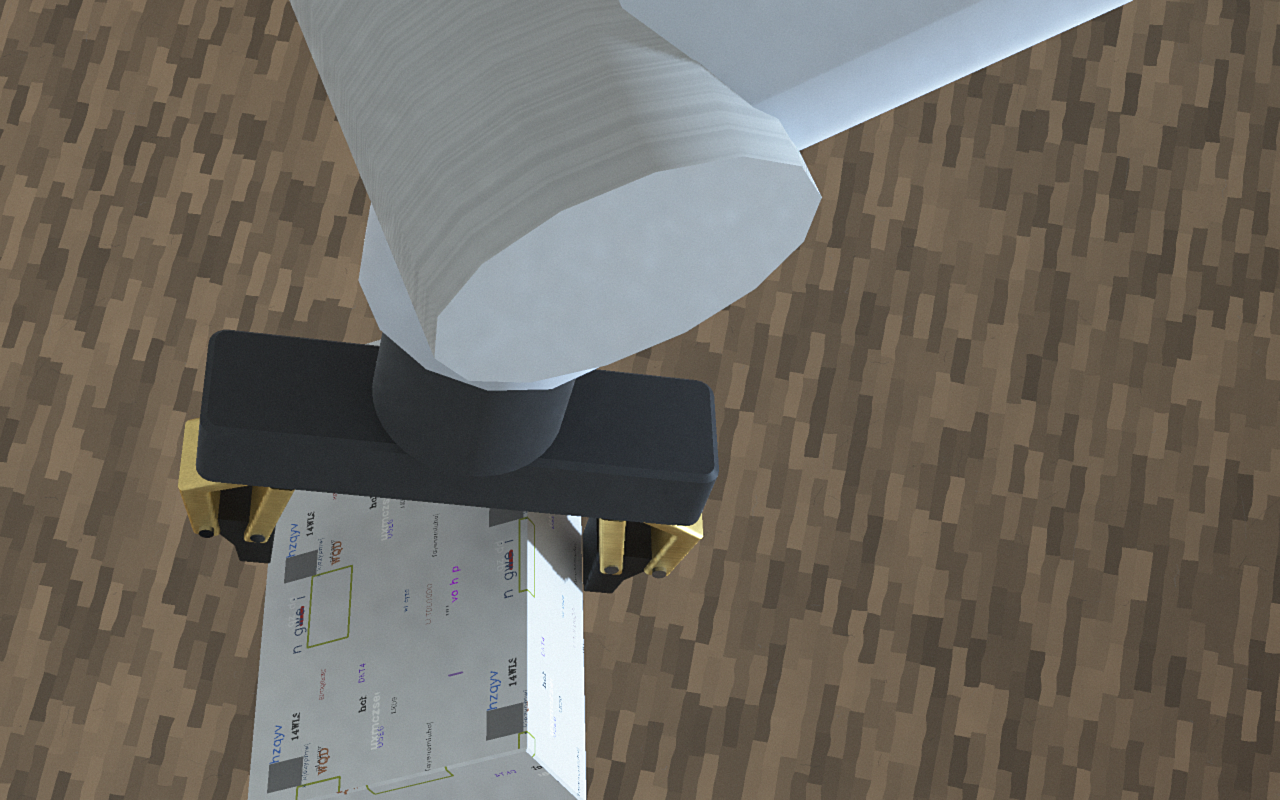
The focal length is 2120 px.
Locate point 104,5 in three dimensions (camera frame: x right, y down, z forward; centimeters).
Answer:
(-56.6, -41.7, 223.7)

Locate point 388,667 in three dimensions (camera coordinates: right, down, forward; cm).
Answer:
(-7.5, 8.0, 63.0)

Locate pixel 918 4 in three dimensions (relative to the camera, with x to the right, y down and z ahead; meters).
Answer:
(0.060, -0.085, 0.455)

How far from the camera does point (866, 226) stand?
207.3 centimetres

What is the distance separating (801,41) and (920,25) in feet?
0.085

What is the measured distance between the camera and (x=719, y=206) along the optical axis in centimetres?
47.1

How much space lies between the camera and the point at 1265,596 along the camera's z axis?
6.299 feet

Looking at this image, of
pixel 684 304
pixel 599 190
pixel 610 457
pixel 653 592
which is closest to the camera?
pixel 599 190

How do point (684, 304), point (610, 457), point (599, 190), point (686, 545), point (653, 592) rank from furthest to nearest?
point (653, 592)
point (686, 545)
point (610, 457)
point (684, 304)
point (599, 190)

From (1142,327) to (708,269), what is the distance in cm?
158.2

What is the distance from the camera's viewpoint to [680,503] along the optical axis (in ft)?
2.010

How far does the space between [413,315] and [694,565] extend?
146.9 cm

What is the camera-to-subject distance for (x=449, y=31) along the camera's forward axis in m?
0.461

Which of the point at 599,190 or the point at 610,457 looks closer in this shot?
the point at 599,190

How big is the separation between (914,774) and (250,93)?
96.3 cm

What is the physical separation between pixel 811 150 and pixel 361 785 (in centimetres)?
155.8

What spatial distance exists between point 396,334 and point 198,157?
1.694m

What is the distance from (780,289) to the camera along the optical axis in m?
2.061

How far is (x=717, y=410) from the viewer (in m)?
2.027

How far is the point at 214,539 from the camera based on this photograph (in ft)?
6.669

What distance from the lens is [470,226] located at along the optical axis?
452mm

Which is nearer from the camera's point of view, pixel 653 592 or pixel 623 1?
pixel 623 1
